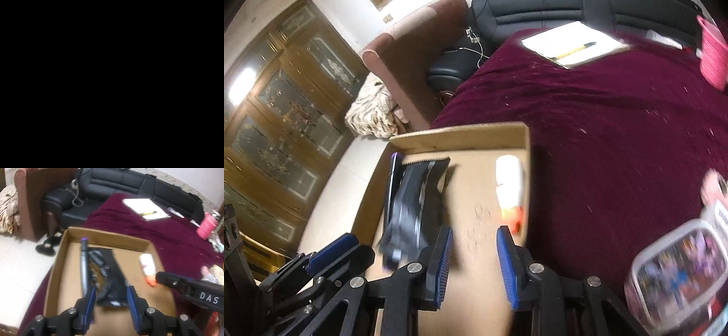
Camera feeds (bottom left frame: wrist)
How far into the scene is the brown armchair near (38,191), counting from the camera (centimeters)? 78.4 centimeters
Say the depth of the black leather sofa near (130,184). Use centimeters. 111.8 centimeters
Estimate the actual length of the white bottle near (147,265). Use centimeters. 7.6 centimeters
